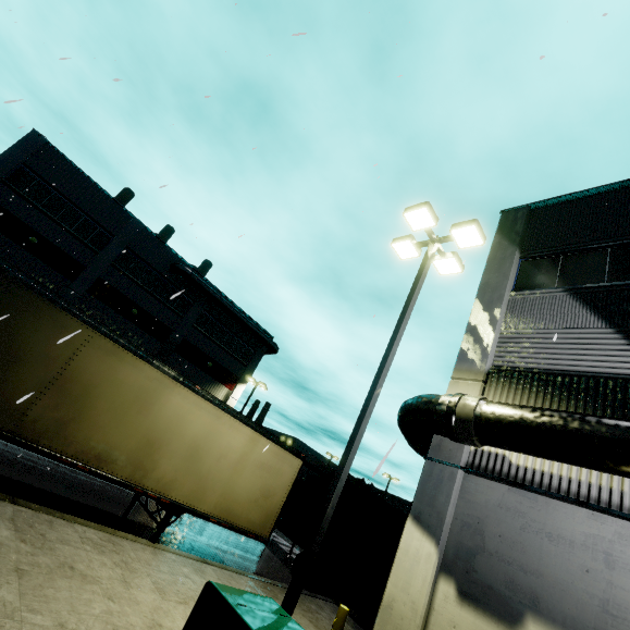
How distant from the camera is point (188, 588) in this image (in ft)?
23.5

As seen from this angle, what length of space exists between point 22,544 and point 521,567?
30.2 ft

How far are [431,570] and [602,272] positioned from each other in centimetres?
924

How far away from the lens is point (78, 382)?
748 centimetres

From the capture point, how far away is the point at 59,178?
24789 mm

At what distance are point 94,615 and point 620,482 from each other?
9509 mm

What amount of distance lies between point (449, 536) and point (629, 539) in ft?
10.9

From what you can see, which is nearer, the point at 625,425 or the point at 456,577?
the point at 625,425

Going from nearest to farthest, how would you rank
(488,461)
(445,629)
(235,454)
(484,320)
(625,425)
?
(625,425), (445,629), (488,461), (235,454), (484,320)

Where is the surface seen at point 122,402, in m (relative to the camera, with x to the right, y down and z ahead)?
(-4.55, 2.07, 8.04)

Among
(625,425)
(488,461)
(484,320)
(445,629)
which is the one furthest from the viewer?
(484,320)

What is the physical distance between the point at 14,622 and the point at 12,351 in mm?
4806

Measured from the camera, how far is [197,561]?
8999mm

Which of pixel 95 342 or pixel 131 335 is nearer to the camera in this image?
pixel 95 342

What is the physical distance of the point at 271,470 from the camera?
10.8 meters

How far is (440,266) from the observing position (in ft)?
33.5

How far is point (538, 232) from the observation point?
12.4 metres

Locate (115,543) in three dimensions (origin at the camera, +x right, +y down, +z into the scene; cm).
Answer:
(-437, 502, 739)

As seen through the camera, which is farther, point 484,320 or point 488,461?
point 484,320

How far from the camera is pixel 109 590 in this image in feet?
17.9

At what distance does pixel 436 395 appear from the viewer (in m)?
9.11

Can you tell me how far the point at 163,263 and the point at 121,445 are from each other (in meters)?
24.3

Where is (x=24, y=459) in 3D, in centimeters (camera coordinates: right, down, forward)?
(-918, 459, 1064)
